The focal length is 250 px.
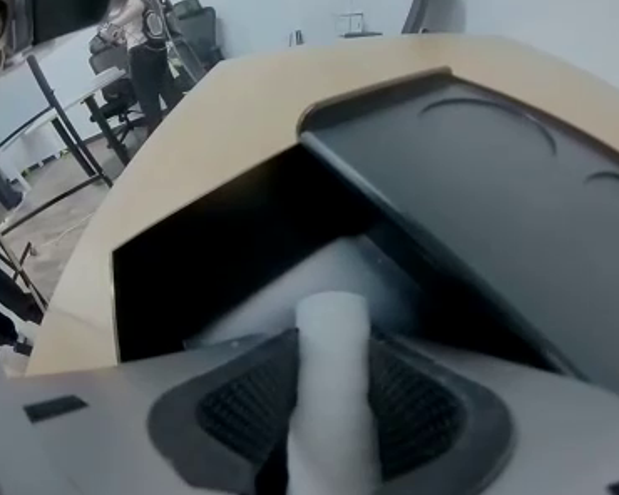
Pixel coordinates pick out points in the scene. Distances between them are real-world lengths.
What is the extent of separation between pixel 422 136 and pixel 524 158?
0.058 meters

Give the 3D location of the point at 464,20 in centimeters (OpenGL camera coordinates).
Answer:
(68.1, 99.9, -72.1)

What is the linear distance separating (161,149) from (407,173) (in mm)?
353

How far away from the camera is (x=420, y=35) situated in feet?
1.858

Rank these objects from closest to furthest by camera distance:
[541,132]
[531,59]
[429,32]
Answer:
[541,132] < [531,59] < [429,32]

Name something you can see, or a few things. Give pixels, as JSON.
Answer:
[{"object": "white roll", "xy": [335, 388]}]

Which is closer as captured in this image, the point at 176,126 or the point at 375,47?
the point at 176,126

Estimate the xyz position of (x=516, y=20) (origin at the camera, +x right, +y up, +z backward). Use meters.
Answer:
(0.695, 0.750, -0.472)

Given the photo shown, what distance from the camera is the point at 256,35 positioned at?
1.988 m

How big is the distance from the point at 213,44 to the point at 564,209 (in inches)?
108.84

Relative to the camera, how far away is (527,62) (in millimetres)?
366

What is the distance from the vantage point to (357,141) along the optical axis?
0.418 ft

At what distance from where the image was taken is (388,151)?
119 millimetres

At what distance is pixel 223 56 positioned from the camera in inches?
84.22

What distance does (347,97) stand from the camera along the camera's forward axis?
0.449ft

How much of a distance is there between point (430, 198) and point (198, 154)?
0.288 meters

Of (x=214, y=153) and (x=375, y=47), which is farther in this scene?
(x=375, y=47)

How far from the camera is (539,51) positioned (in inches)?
17.04
